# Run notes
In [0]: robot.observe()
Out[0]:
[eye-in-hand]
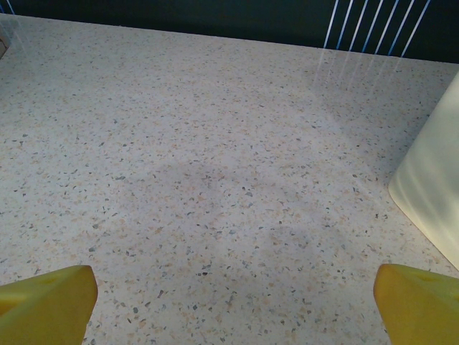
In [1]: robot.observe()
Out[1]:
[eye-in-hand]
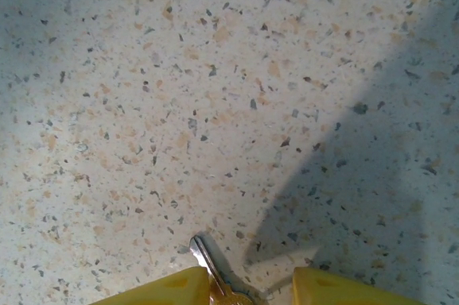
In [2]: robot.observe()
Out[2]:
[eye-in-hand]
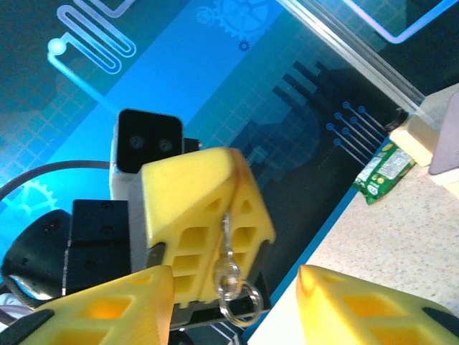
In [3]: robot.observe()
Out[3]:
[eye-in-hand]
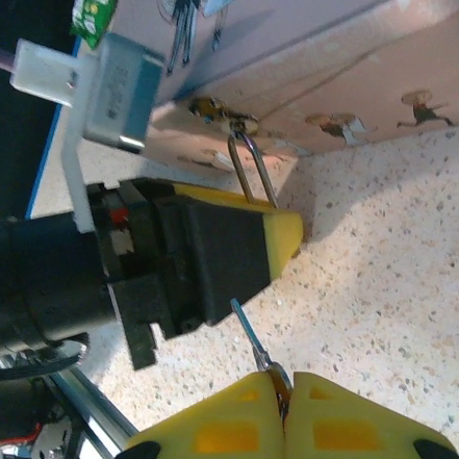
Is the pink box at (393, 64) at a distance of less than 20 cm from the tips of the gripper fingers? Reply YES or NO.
YES
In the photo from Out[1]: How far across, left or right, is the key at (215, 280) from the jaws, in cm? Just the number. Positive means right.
-1.1
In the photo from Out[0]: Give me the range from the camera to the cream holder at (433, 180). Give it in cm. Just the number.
17.7
